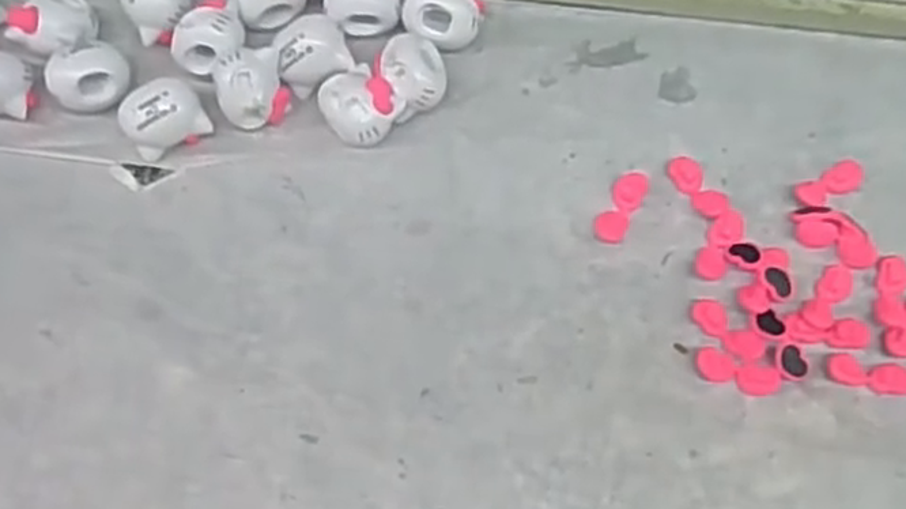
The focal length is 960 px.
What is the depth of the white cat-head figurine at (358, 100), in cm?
30.7
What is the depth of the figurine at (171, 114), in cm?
30.7
